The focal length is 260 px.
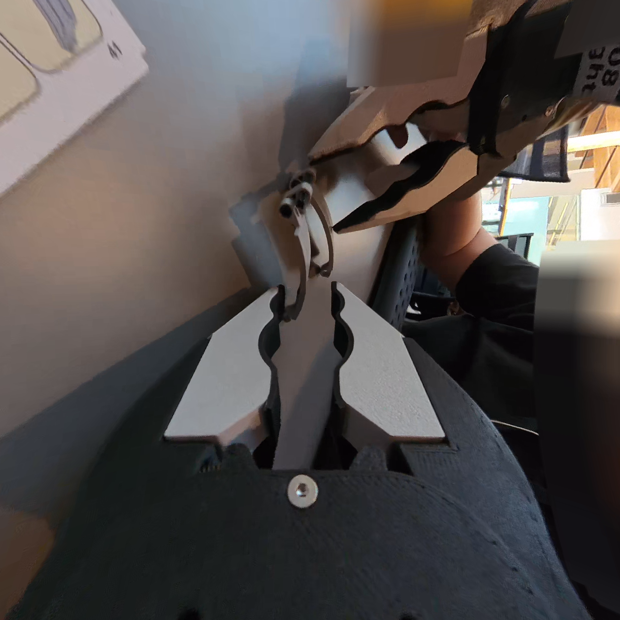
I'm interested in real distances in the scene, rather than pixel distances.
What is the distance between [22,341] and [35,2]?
83 millimetres

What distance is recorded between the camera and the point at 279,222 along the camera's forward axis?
0.476 ft

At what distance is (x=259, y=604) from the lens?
38mm

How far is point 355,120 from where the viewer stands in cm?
13.2

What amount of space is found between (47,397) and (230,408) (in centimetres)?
5.4

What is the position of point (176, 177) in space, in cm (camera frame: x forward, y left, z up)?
(9.6, 4.9, 4.9)

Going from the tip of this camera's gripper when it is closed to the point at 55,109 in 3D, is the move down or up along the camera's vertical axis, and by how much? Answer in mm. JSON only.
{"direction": "up", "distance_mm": 38}

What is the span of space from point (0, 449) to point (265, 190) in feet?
0.429

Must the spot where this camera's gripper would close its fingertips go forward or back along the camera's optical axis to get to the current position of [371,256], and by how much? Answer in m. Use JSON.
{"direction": "forward", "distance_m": 0.115}

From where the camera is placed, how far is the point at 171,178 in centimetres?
9.4

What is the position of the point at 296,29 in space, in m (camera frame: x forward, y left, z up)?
(0.135, 0.007, 0.146)

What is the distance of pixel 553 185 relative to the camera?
4504 mm

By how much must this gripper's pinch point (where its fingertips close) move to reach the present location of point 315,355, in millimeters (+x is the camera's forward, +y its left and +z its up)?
(45, -4, -49)

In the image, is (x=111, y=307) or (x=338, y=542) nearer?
(x=338, y=542)

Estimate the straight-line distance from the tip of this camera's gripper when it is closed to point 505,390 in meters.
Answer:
0.290

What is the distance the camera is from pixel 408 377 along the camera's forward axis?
3.10 inches

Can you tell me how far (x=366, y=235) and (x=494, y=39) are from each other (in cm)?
14.1

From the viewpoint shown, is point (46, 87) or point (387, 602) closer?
point (387, 602)

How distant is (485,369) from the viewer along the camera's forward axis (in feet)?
1.038

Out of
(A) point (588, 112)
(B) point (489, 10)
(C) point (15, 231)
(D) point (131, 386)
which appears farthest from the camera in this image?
(A) point (588, 112)

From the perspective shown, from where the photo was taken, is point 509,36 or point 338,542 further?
point 509,36

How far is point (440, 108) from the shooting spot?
14.6 centimetres

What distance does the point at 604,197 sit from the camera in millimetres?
4469

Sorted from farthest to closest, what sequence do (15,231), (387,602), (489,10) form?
(489,10) > (15,231) > (387,602)

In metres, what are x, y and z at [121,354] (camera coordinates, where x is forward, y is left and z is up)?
(0.089, 0.064, -0.015)

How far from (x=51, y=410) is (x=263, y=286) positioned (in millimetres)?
93

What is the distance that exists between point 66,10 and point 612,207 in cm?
694.9
